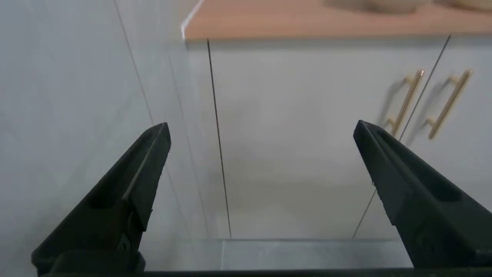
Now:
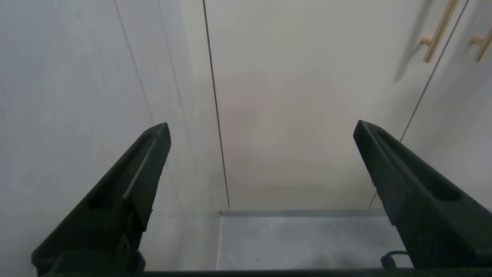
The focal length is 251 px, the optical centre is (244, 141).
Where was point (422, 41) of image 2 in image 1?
[388, 120]
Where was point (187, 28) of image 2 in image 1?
[200, 115]
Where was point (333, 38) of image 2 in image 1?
[316, 119]
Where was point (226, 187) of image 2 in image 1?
[229, 221]
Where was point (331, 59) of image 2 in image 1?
[316, 133]
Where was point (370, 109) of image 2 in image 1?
[350, 165]
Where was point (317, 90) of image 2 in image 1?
[305, 153]
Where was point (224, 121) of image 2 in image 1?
[229, 175]
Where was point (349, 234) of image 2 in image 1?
[337, 257]
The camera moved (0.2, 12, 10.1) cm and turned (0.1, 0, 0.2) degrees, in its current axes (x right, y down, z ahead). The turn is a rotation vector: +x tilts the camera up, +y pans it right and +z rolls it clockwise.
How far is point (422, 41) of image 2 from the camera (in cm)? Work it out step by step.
Same point in image 1: (388, 120)
Lens distortion: small
With the camera's turn undone = (388, 120) rotated by (-0.1, 0, -0.2) degrees = (388, 120)
Disparity in y = 120 − 41 = 79 px
Pixels from centre = 120 − 141 = -21 px
Depth = (focal length × move down − pixels from centre × move ahead) / disparity = (251 × 12 − (-21) × 10.1) / 79 = (3012 − (-212.1)) / 79 = 3224.1 / 79 = 40.8 cm
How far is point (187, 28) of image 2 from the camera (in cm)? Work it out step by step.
Same point in image 1: (200, 115)
Lens distortion: small
With the camera's turn undone = (200, 115) rotated by (-0.1, 0, -0.2) degrees = (200, 116)
Disparity in y = 116 − 28 = 88 px
Pixels from centre = 116 − 141 = -25 px
Depth = (focal length × move down − pixels from centre × move ahead) / disparity = (251 × 12 − (-25) × 10.1) / 88 = (3012 − (-252.5)) / 88 = 3264.5 / 88 = 37.1 cm
